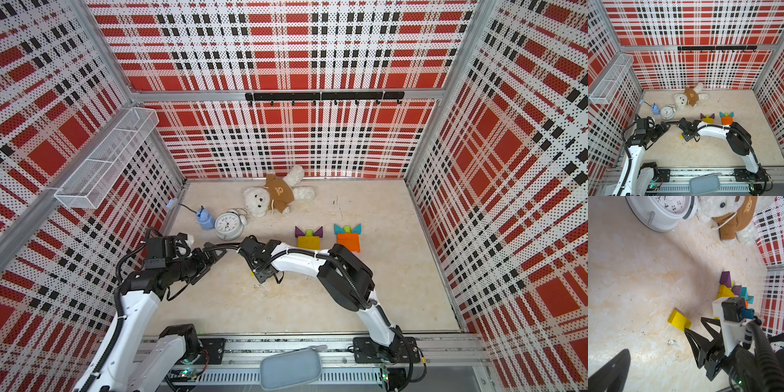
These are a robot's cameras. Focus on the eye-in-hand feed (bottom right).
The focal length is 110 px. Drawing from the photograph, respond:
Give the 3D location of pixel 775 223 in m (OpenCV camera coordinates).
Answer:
(0.444, -0.330, 0.558)

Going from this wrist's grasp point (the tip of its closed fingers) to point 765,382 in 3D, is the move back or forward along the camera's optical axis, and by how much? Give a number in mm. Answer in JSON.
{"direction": "back", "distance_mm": 35}

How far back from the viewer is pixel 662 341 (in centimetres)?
25.0

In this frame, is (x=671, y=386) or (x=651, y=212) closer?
(x=651, y=212)

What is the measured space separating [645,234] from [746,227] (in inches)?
13.80

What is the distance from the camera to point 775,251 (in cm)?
70.2

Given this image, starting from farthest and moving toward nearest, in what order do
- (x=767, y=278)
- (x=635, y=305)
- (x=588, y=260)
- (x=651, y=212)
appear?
1. (x=767, y=278)
2. (x=635, y=305)
3. (x=651, y=212)
4. (x=588, y=260)

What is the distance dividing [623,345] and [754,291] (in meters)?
0.689

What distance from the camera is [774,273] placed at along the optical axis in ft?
2.688

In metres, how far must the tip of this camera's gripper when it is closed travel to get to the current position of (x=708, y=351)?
0.123

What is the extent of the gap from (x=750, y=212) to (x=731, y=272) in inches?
7.30

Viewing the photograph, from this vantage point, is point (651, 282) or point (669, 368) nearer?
point (651, 282)

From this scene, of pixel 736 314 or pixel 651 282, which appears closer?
pixel 736 314

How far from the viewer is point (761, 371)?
0.065 m

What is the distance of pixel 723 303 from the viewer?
0.181 meters

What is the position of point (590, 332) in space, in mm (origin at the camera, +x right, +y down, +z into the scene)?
(-144, 54, 163)

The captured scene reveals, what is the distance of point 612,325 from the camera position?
0.181 meters

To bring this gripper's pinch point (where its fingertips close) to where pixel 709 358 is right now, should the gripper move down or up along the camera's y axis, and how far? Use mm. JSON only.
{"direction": "down", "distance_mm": 62}

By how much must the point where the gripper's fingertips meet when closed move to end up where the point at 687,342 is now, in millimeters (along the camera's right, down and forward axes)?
(6, 76, 208)

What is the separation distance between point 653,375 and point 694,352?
101mm

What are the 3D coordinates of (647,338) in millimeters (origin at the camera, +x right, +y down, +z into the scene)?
(-79, 85, 225)

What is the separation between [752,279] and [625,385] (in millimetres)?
673

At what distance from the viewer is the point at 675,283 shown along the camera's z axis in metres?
0.262

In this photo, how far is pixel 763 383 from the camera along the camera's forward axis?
0.203 feet

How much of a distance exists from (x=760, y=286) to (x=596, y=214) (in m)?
0.833

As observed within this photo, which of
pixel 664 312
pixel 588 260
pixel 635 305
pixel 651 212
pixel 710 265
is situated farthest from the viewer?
pixel 710 265

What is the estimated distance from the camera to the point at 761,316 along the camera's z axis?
0.790 meters
